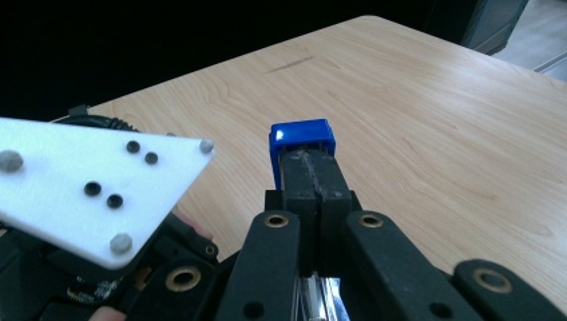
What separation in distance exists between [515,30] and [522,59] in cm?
40.9

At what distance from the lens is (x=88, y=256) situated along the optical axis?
7.2 centimetres

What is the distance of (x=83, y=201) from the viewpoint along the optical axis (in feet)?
0.255

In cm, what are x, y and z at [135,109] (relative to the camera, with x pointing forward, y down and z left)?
(36.5, -6.5, 18.6)

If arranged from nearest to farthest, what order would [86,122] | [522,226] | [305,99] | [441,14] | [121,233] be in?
[121,233] < [86,122] < [522,226] < [305,99] < [441,14]

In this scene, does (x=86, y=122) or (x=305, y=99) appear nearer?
(x=86, y=122)

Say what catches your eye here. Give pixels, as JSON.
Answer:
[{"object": "lid", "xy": [302, 137]}]

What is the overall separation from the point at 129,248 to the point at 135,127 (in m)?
0.300

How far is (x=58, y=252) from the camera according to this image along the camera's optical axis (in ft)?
0.314

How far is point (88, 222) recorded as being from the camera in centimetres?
7.5

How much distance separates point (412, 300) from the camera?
0.048 metres

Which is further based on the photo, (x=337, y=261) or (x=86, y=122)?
(x=86, y=122)

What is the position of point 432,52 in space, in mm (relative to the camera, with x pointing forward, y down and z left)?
(432, -161, -224)

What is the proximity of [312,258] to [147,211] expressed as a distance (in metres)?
0.051

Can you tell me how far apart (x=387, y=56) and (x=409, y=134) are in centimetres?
17.6

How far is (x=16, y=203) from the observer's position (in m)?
0.068

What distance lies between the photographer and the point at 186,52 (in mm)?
657

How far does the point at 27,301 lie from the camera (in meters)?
0.099
